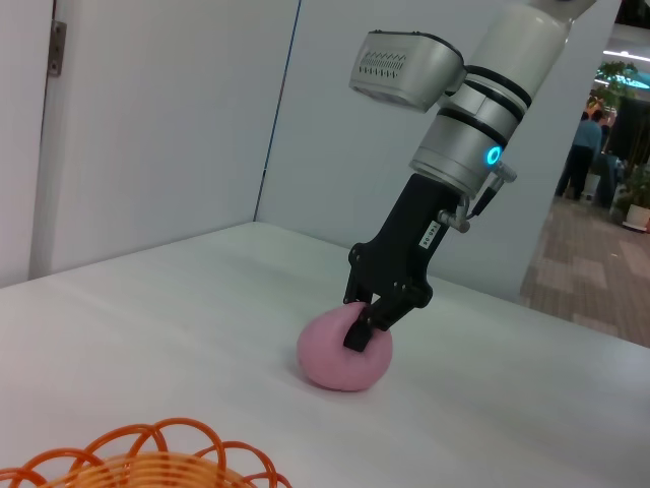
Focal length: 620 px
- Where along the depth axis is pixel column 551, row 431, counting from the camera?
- 51.2 cm
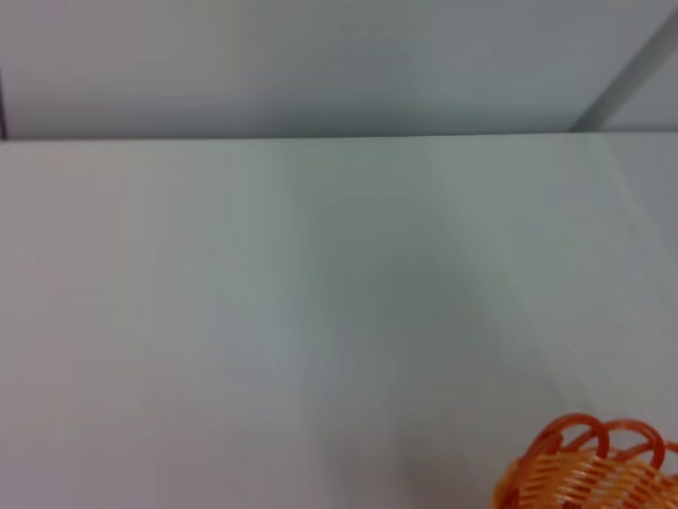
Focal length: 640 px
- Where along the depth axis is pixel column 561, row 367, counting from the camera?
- 38.0 cm
